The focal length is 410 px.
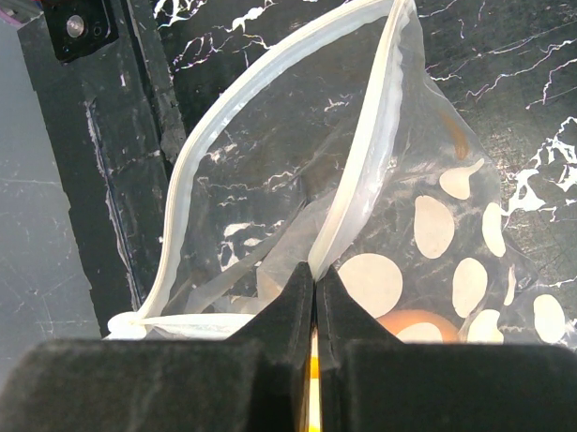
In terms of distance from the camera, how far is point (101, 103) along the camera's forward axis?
1.286 feet

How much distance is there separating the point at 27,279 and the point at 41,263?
29 millimetres

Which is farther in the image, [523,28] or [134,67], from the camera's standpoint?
[134,67]

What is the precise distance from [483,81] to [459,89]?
0.053 ft

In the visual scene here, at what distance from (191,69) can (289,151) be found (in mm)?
112

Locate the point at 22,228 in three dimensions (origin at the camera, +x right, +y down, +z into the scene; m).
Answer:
(-0.273, 0.013, 0.440)

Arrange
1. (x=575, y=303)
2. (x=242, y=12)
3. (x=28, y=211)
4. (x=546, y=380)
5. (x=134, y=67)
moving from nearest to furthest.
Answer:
(x=546, y=380) < (x=575, y=303) < (x=242, y=12) < (x=134, y=67) < (x=28, y=211)

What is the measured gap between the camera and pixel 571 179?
247mm

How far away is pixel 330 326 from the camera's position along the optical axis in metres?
0.09

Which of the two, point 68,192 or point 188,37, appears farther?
point 68,192

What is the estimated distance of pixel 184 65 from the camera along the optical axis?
35.4 centimetres

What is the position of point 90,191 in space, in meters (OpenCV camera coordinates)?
(-0.187, -0.023, 0.401)

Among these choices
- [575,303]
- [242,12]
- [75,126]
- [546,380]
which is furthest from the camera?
[75,126]

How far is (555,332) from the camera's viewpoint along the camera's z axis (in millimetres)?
255

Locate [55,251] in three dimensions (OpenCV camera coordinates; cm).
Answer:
(-23.1, 3.6, 42.3)

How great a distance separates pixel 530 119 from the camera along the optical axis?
10.01 inches

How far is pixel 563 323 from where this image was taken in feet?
0.83

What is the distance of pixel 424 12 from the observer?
0.28 m

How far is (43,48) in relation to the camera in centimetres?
41.3

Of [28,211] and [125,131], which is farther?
[28,211]

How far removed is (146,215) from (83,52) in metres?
0.16

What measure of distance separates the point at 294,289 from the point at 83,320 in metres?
0.37

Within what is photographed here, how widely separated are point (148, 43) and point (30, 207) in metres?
0.21
